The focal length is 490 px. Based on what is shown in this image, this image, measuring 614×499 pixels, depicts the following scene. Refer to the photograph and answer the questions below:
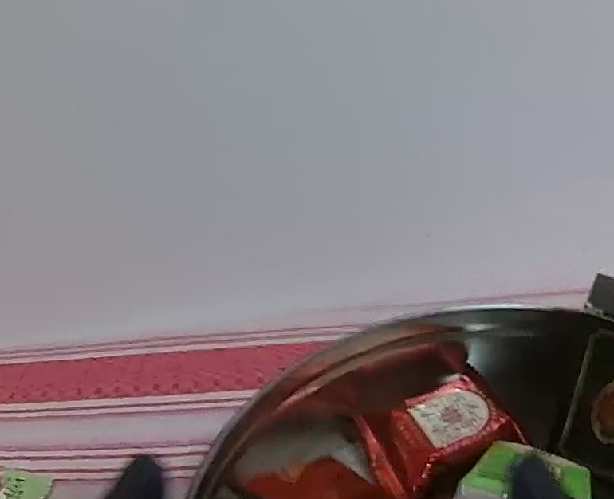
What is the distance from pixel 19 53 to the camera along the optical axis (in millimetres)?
277

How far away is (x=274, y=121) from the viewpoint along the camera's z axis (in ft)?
1.07

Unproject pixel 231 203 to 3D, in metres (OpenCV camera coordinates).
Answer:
(-0.053, -0.033, 0.342)

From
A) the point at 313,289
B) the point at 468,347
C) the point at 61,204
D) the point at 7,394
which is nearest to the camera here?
the point at 468,347

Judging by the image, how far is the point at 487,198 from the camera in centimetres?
37.1

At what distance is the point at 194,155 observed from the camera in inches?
12.83

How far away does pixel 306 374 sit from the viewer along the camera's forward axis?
0.20 metres

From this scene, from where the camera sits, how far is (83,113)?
302 millimetres

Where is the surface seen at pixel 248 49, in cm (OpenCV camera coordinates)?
(-4.0, -13.3, 30.6)

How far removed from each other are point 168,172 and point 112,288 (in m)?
0.10

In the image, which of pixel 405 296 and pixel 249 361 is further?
pixel 405 296

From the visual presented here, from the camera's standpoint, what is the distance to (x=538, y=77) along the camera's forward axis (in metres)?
0.34

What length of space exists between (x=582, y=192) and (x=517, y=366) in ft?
0.74

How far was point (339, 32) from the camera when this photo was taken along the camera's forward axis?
1.014ft

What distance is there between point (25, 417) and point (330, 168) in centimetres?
26.3

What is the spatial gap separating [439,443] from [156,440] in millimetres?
150

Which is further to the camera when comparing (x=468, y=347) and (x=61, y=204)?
(x=61, y=204)

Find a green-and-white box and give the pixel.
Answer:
(490, 489)
